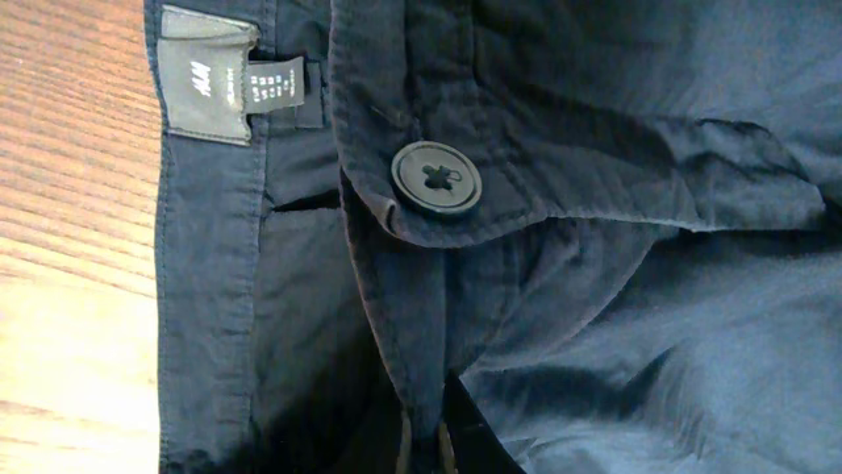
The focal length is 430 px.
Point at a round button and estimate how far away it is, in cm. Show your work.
Position in the image: (434, 171)
Edge pixels: (399, 153), (474, 203)
Size in pixels = sqrt((474 - 399)^2 + (203 - 153)^2) = 90 px
Physical size ≈ 3.1 cm
Distance = focal length * physical size / size in pixels = 430 * 3.1 / 90 = 14.8 cm
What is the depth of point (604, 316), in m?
0.182
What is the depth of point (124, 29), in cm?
14.4
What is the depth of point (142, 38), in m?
0.145
